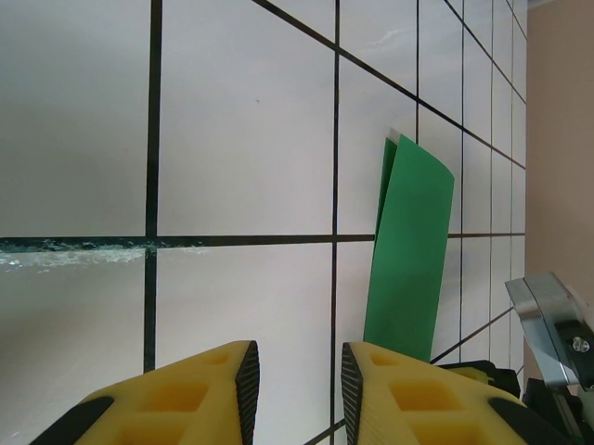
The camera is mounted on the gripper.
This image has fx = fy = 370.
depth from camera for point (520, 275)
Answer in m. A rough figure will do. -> 0.53 m.
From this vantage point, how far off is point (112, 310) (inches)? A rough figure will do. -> 4 in.
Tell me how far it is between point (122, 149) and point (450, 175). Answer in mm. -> 271 mm.
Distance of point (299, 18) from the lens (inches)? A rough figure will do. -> 7 in.
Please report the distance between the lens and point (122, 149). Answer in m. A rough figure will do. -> 0.11 m.
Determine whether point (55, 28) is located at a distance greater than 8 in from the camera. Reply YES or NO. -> NO.
